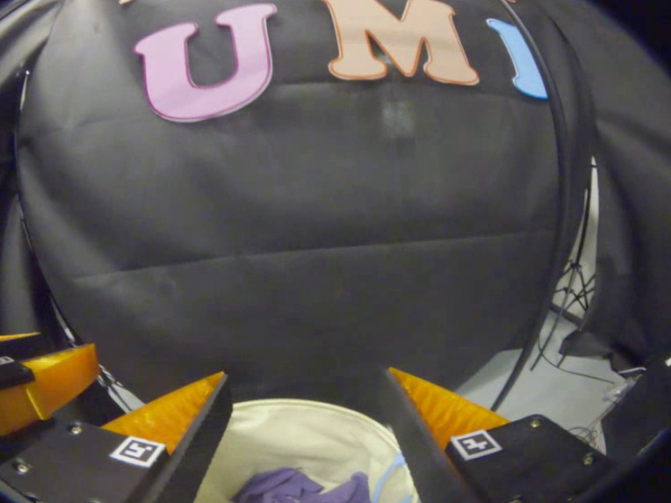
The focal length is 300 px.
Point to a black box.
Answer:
(643, 388)

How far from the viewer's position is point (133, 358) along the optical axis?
0.535 metres

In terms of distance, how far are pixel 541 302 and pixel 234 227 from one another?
87.3cm

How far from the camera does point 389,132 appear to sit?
49.2 cm

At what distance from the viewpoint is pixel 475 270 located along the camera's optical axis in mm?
612

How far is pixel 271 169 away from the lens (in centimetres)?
48.0

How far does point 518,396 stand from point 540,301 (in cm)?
64.0

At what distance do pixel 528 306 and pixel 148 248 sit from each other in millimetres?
970

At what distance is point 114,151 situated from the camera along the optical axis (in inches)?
16.05

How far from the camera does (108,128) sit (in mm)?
389

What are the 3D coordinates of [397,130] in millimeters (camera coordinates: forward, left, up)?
(493, -121, 257)

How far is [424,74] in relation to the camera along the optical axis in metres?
0.462

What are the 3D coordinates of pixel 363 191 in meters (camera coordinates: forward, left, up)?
(0.518, -0.052, 0.124)

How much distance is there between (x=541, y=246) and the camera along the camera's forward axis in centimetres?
62.9

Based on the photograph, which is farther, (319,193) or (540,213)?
(540,213)

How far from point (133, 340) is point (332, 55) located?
806 millimetres

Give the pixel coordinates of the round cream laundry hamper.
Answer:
[300,438]

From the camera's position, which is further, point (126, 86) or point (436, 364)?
point (436, 364)

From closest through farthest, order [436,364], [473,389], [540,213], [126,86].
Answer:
[126,86] < [540,213] < [436,364] < [473,389]
